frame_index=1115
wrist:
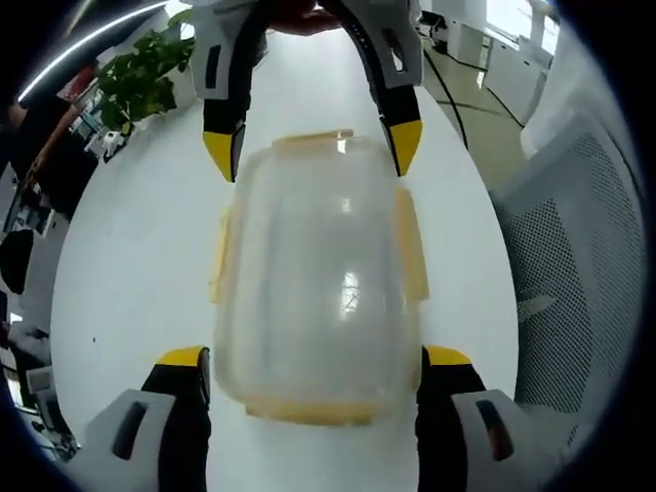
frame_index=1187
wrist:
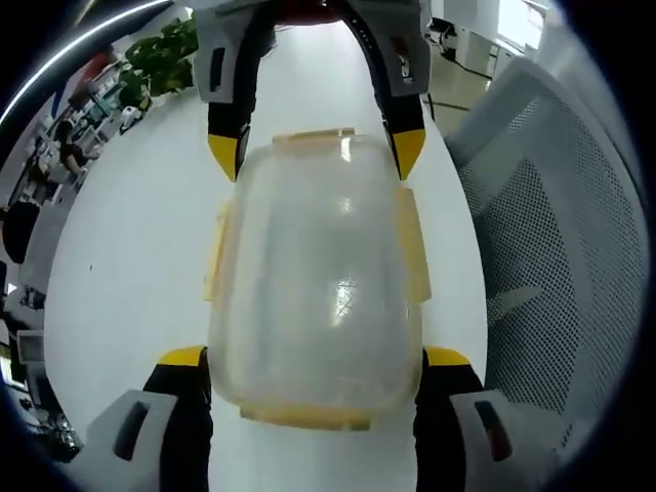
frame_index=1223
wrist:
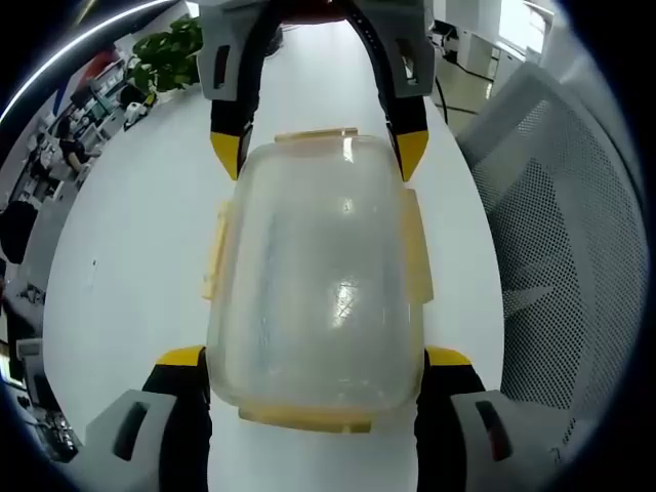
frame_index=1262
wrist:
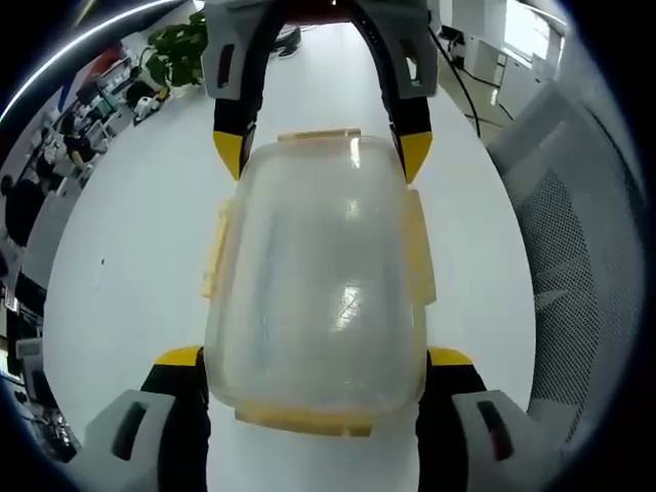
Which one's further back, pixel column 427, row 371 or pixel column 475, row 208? pixel column 475, row 208
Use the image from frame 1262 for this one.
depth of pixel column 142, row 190 28.5 cm
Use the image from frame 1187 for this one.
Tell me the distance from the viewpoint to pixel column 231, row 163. 13.0 cm
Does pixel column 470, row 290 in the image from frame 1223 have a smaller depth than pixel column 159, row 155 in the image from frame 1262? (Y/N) Y
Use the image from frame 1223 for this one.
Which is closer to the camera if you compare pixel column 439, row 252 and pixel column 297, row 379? pixel column 297, row 379
